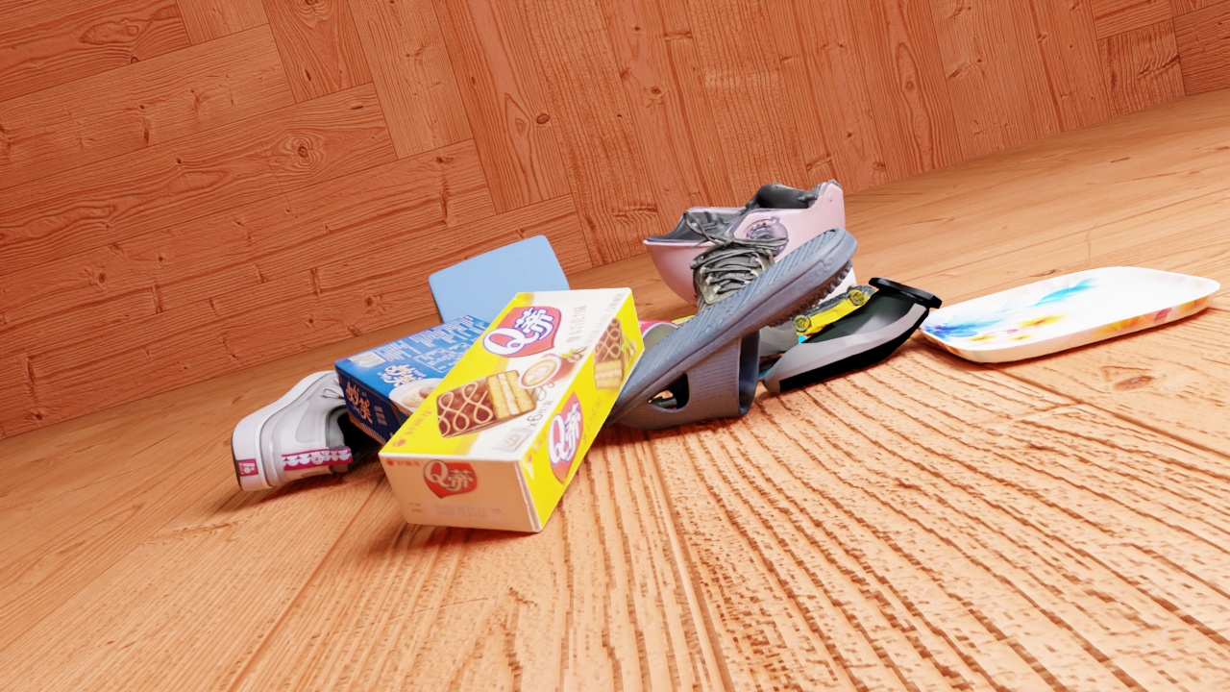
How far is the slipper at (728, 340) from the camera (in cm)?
68.9
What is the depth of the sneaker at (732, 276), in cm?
85.0
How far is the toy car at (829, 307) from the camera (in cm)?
92.2
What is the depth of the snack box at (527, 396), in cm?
66.1
